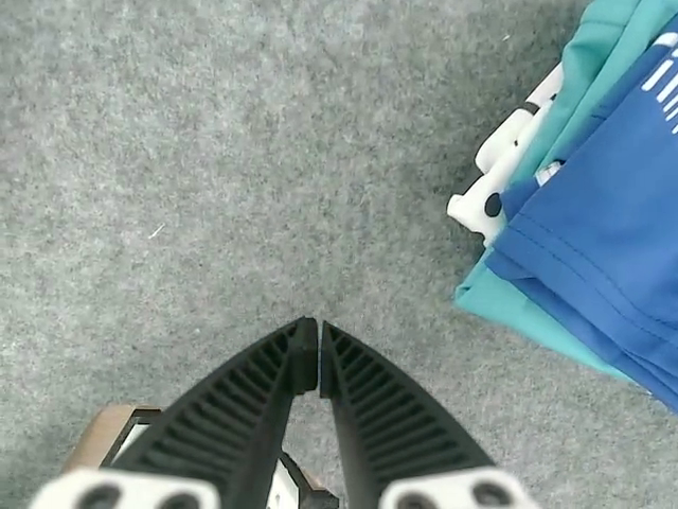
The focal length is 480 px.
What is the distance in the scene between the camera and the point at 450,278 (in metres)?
0.250

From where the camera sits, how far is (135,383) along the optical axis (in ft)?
0.813

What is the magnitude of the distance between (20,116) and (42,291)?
0.269ft

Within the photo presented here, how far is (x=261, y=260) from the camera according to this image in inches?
9.41

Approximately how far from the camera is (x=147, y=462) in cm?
8.0

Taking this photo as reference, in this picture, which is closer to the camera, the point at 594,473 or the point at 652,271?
the point at 652,271

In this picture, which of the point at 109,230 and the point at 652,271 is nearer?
the point at 652,271

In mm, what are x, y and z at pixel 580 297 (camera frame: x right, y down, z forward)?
(90, 17, 187)

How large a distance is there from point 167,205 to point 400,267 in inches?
4.67

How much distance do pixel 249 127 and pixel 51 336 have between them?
14.3cm

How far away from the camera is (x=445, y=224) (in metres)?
0.243

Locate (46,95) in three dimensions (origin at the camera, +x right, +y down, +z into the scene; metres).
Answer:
(-0.135, -0.071, 0.213)

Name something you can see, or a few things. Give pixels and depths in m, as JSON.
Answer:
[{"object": "blue shirt", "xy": [603, 223], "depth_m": 0.180}, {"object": "teal shirt", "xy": [523, 306], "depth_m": 0.210}]

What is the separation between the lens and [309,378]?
0.123 metres

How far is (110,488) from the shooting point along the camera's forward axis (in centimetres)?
7.1

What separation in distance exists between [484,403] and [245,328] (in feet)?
0.460

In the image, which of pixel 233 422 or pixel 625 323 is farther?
pixel 625 323

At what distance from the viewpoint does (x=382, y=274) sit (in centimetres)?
24.6
